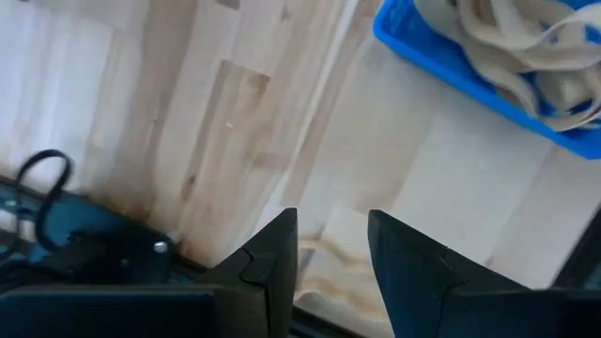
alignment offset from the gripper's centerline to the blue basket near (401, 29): Right: 6.1 centimetres, up: 7.7 centimetres
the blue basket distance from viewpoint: 21.9 centimetres
